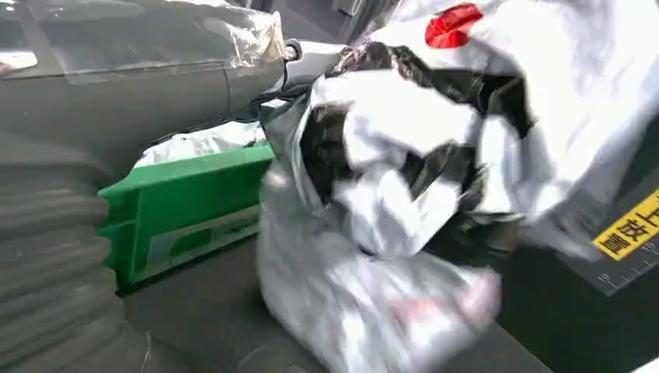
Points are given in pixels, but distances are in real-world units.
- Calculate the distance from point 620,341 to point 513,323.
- roughly 2.9 inches
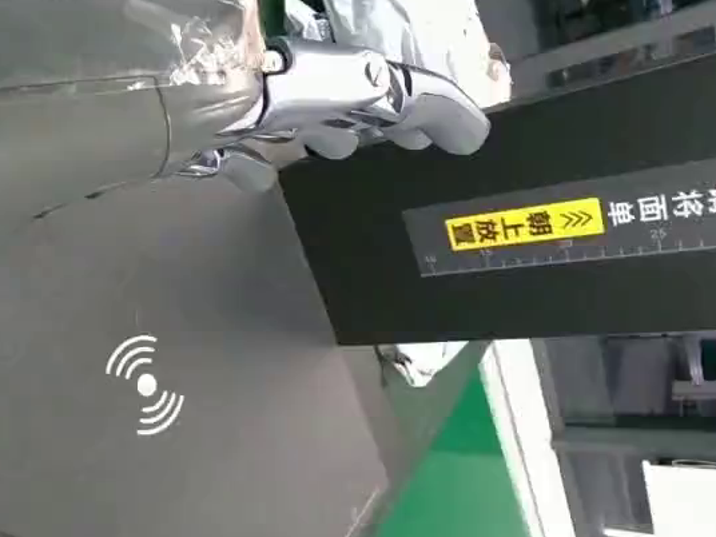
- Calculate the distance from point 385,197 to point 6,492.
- roughly 10.0 inches
